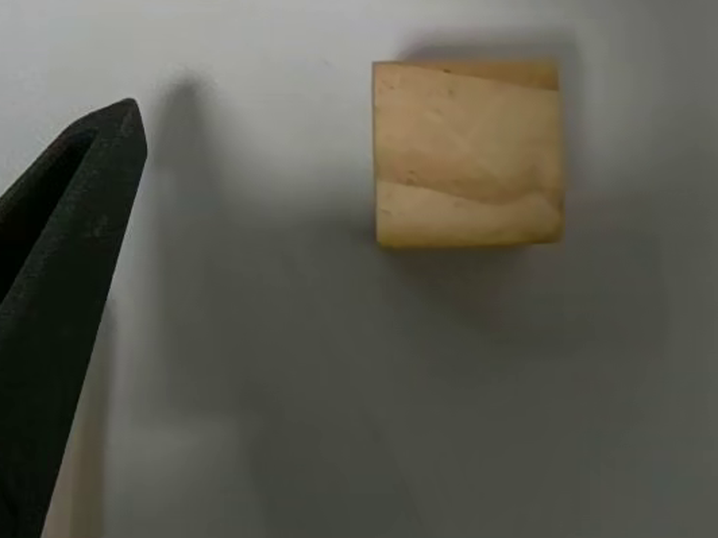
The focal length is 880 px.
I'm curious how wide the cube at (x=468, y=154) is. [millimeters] 28 mm
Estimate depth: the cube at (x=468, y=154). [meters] 0.125 m
